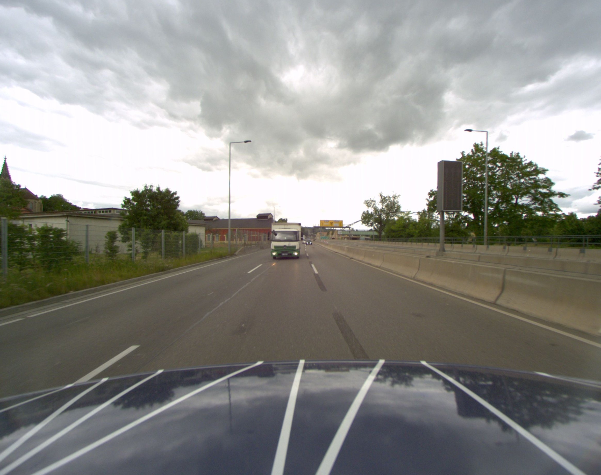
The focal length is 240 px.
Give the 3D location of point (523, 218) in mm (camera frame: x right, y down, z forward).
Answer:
(26106, -2204, 27429)

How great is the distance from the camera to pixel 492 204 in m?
26.2

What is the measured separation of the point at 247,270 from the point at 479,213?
28.4 metres

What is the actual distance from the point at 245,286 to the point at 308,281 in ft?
7.81

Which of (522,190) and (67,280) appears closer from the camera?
(67,280)

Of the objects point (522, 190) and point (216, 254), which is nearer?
point (216, 254)

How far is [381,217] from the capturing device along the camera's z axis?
72928mm

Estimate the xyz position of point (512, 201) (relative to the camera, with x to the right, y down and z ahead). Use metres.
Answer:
(23.33, -3.90, 25.85)

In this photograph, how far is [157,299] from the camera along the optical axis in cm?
689

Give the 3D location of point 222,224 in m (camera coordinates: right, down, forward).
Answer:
(-25.57, -4.26, 78.11)

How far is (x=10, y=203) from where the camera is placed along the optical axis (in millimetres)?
17440

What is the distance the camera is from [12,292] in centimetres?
570

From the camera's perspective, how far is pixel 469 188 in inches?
1122

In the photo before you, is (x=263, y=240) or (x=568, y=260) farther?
(x=263, y=240)

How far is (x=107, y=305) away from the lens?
6.43 meters

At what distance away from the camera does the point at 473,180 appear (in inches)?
1038

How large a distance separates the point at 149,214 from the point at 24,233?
1804 cm

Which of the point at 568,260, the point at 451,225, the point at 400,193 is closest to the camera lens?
the point at 568,260

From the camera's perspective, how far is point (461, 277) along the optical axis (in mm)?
6346

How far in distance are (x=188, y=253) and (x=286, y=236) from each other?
8258 millimetres

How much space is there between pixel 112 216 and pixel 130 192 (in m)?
8.49

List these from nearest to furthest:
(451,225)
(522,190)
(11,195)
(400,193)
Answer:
1. (11,195)
2. (522,190)
3. (451,225)
4. (400,193)

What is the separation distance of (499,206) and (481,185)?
3.28 meters
